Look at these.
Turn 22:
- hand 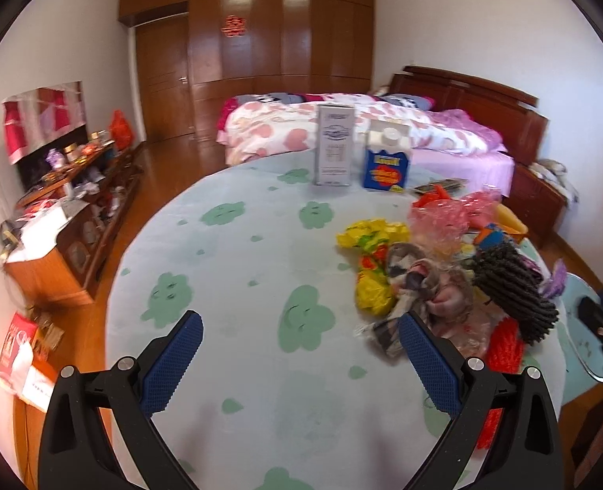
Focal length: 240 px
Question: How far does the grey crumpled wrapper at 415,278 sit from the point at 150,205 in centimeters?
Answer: 186.5

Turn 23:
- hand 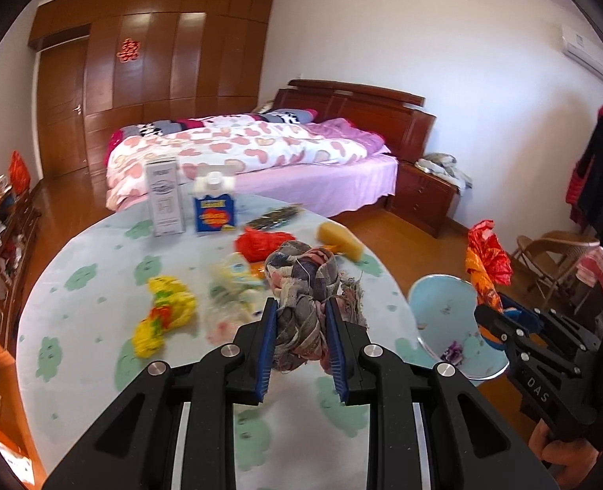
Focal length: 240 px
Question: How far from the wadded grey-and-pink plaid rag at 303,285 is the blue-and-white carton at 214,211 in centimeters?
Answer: 31.8

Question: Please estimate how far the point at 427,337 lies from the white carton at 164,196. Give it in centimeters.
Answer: 57.5

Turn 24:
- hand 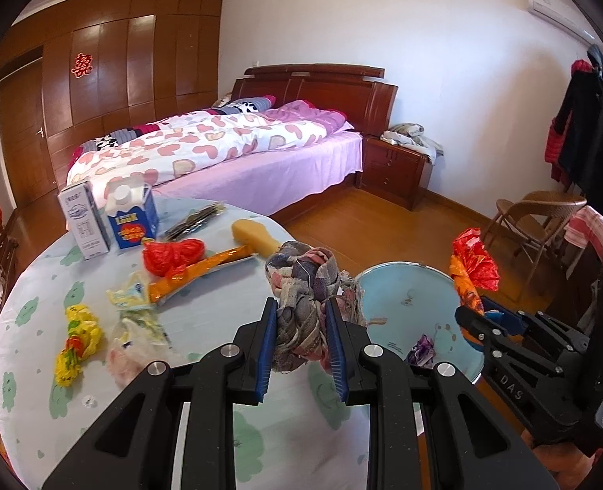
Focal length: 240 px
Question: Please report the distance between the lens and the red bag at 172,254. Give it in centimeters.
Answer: 27.9

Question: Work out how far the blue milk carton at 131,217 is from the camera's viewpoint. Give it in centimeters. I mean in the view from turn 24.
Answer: 31.2

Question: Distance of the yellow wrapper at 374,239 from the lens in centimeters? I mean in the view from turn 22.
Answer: 22.3

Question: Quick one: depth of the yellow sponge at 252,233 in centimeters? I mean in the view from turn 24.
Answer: 31.7

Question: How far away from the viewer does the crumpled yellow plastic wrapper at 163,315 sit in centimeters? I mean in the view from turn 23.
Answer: 22.2

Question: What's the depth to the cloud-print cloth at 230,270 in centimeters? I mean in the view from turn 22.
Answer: 23.1

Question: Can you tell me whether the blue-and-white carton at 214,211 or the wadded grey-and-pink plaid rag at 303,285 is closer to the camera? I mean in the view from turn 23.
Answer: wadded grey-and-pink plaid rag

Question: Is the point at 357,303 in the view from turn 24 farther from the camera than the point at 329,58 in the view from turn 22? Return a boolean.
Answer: false

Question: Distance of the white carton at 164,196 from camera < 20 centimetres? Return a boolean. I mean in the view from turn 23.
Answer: false

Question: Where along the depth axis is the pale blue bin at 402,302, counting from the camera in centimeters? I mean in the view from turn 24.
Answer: 38.5

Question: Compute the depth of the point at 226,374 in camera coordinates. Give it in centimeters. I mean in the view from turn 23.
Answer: 6.6

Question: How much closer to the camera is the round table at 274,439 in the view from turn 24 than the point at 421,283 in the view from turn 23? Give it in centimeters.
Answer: 22.9

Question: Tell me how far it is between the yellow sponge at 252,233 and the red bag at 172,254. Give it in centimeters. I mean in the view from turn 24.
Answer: 10.9

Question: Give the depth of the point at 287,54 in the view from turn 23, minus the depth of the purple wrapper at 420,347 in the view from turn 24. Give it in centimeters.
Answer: 226.6

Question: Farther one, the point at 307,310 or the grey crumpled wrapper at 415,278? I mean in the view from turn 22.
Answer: point at 307,310

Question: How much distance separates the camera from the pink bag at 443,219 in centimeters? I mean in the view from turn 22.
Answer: 18.2

